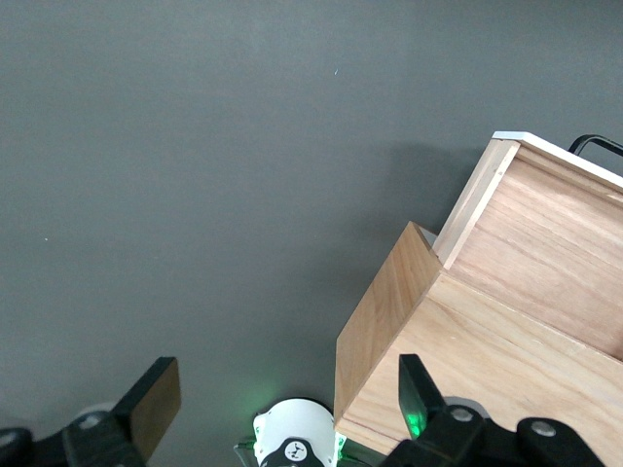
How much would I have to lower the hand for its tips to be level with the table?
The drop is 46.4 cm.
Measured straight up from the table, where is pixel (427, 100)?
Its height is 0.0 cm.
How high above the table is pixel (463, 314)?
Its height is 21.3 cm.
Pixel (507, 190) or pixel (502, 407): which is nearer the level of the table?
Pixel (507, 190) is lower.
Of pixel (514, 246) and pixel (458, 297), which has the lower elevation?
Pixel (514, 246) is lower.
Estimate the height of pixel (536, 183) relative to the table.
Its height is 11.5 cm.
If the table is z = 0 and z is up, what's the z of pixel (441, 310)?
Its height is 21.3 cm.
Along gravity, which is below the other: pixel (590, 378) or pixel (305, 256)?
Pixel (305, 256) is lower.
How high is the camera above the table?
The camera is at 59.8 cm.
